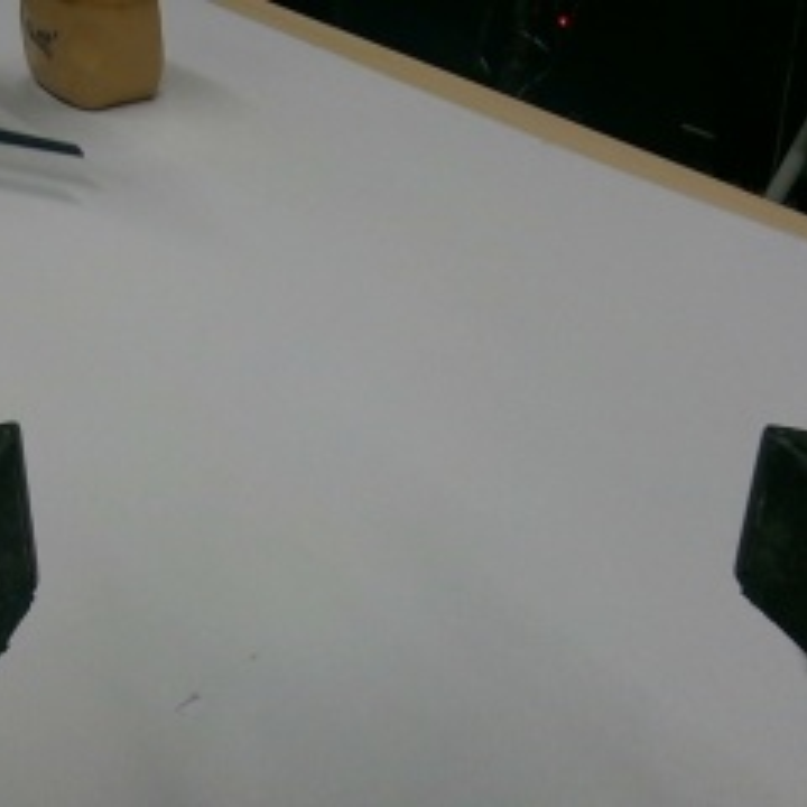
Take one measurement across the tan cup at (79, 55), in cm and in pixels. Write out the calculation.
Physical size ≈ 7.4 cm
Endpoints: (28, 55), (163, 55)
Apparent size = 163 − 28 = 135 px
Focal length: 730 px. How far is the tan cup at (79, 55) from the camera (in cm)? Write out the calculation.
Depth = focal length × physical size / apparent size = 730 × 7.4 / 135 = 40.0 cm
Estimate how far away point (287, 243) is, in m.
0.328
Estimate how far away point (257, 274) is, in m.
0.310
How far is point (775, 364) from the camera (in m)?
0.296
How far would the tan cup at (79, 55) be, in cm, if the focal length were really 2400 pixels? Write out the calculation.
Depth = focal length × physical size / apparent size = 2400 × 7.4 / 135 = 131.6 cm
